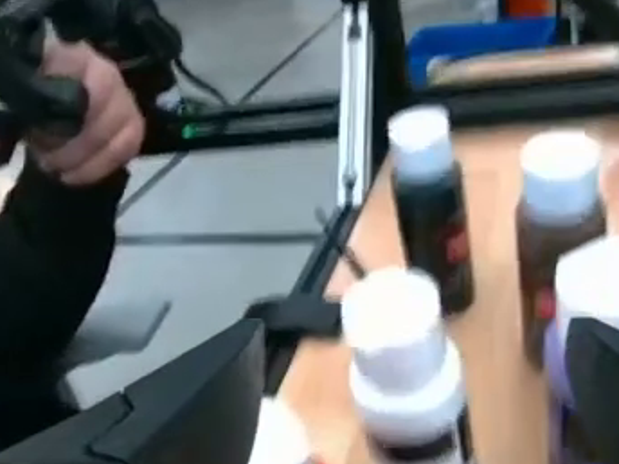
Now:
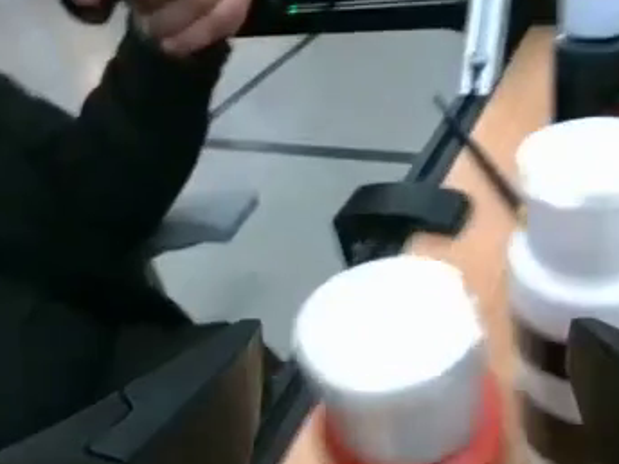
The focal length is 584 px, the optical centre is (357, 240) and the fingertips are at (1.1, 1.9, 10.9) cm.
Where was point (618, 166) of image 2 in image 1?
[405, 316]
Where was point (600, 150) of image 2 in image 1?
[392, 302]
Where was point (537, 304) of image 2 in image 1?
[369, 416]
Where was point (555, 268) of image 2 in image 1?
[375, 389]
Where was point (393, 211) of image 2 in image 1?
[282, 325]
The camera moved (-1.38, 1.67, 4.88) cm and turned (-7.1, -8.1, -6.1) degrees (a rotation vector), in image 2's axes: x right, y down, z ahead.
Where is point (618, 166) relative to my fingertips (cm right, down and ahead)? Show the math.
Same point in image 1: (405, 316)
Lens distortion: small
Corrected for the turn = (405, 316) rotated by (7.1, 8.1, 6.1) degrees = (484, 253)
Disparity in x = 484 - 618 = -134 px
Pixels from centre = 484 - 357 = 127 px
Depth = (focal length * move right - pixels from centre * move ahead) / disparity = (584 * (-1.38) - 127 * 4.88) / (-134) = (-805.92 - 619.76) / (-134) = -1425.68 / (-134) = 10.6 cm
Right of the camera = (x - centre x) * depth / focal length = (618 - 357) * 10.6 / 584 = 4.7 cm
Down from the camera = (y - centre y) * depth / focal length = (166 - 240) * 10.6 / 584 = -1.3 cm
From the fingertips = (right, down, depth) - fingertips = (4.7, -1.3, 10.6) - (1.1, 1.9, 10.9) = (3.6, -3.2, -0.3) cm
Would the fingertips close on that exact spot? no
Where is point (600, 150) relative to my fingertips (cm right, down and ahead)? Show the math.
Same point in image 1: (392, 302)
Lens distortion: small
Corrected for the turn = (392, 302) rotated by (7.1, 8.1, 6.1) degrees = (473, 238)
Disparity in x = 473 - 600 = -127 px
Pixels from centre = 473 - 357 = 116 px
Depth = (focal length * move right - pixels from centre * move ahead) / disparity = (584 * (-1.38) - 116 * 4.88) / (-127) = (-805.92 - 566.08) / (-127) = -1372 / (-127) = 10.8 cm
Right of the camera = (x - centre x) * depth / focal length = (600 - 357) * 10.8 / 584 = 4.5 cm
Down from the camera = (y - centre y) * depth / focal length = (150 - 240) * 10.8 / 584 = -1.7 cm
From the fingertips = (right, down, depth) - fingertips = (4.5, -1.7, 10.8) - (1.1, 1.9, 10.9) = (3.4, -3.6, -0.1) cm
Would the fingertips close on that exact spot? no
